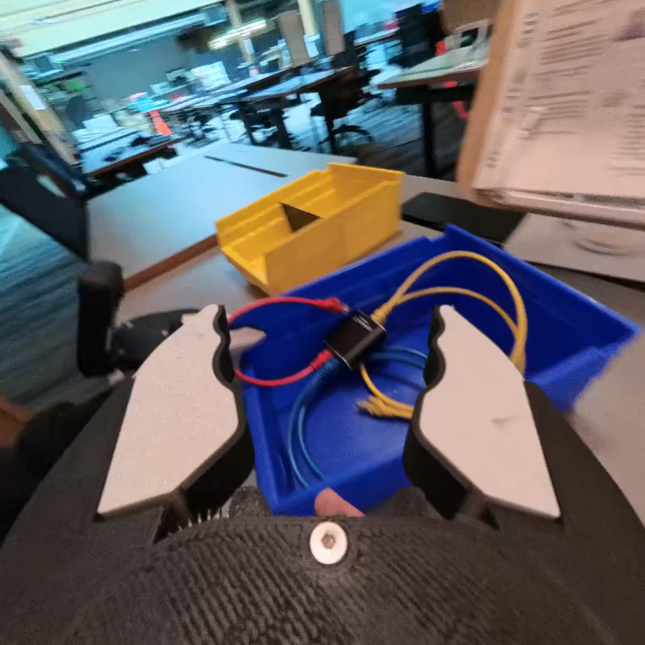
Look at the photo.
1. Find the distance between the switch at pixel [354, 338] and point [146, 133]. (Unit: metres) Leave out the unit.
3.64
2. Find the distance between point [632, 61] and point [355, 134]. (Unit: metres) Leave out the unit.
4.41
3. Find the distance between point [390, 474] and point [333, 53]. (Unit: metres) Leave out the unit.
3.37
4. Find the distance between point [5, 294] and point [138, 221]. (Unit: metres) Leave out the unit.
3.32
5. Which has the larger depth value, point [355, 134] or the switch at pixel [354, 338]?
point [355, 134]
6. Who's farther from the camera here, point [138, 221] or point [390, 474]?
point [138, 221]
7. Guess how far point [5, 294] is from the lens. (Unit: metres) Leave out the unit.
3.17
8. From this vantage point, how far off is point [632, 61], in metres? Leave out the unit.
0.28
